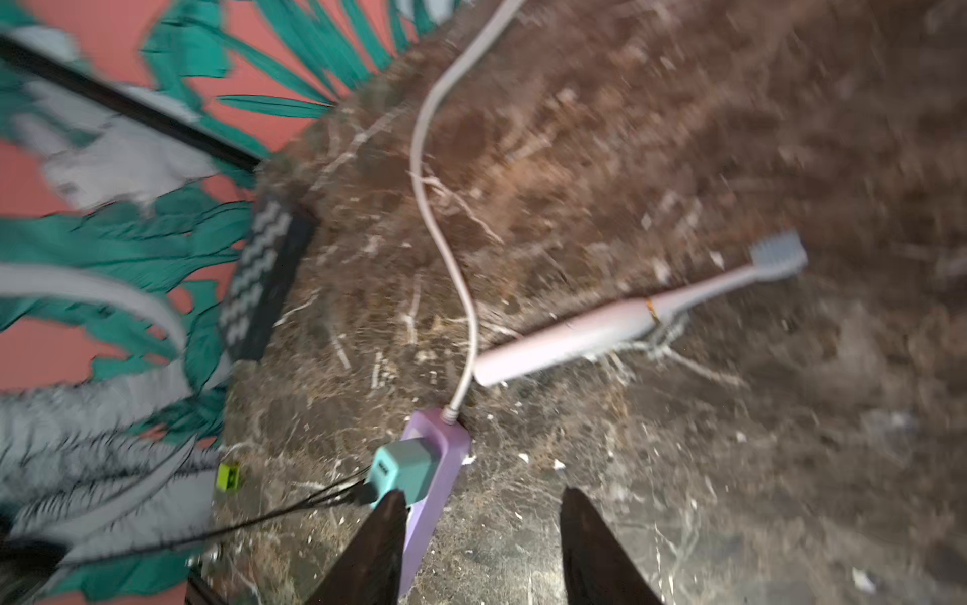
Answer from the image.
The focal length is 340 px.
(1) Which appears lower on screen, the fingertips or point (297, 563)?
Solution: point (297, 563)
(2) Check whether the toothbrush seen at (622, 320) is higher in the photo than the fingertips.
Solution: yep
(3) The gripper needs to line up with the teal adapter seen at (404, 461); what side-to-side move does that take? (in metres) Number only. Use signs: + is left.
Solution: 0.054
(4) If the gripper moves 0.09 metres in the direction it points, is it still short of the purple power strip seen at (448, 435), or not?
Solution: yep
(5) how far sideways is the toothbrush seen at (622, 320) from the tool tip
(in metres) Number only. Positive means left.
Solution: -0.089
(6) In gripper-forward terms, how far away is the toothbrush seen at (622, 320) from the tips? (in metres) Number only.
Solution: 0.128
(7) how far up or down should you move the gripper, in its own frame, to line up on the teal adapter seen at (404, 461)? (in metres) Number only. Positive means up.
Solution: -0.109
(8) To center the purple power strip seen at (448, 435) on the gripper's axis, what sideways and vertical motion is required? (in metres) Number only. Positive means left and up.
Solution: 0.026, -0.119
